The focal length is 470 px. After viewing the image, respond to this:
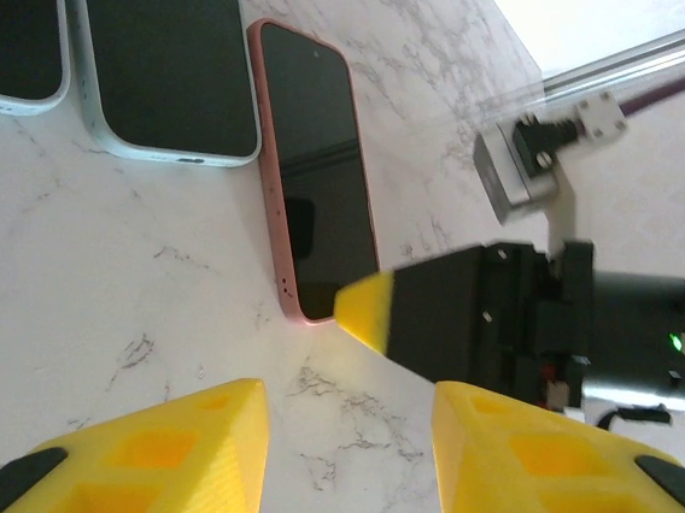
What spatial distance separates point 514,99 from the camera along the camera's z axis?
1.943 feet

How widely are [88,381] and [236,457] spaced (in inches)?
4.00

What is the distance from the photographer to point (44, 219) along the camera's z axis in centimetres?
14.7

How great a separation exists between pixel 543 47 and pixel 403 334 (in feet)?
2.155

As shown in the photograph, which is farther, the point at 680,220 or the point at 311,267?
the point at 680,220

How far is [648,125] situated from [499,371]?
26.61 inches

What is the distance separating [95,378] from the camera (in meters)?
0.152

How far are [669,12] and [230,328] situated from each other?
0.722 meters

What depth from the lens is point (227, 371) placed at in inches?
7.57

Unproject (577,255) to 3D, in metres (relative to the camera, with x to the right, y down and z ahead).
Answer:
(0.082, 0.000, 0.163)

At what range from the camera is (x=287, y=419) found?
0.214m

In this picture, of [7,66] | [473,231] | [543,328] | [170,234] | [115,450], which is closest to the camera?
[115,450]

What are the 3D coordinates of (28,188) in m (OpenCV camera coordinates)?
(-0.097, -0.021, 0.145)

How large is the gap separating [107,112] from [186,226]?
50 mm

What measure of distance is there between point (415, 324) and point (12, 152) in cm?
14.8

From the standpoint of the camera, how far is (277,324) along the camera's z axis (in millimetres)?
218

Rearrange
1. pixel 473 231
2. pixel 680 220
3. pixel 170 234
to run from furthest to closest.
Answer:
pixel 680 220 → pixel 473 231 → pixel 170 234

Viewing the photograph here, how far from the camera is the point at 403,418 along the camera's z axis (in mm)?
287

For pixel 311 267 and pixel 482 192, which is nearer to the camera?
pixel 311 267

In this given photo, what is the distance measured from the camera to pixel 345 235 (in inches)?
10.01

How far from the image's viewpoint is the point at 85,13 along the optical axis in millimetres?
156

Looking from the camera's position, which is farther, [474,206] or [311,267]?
[474,206]

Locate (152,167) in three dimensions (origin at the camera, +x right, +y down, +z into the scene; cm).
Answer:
(-7.2, -3.4, 17.9)
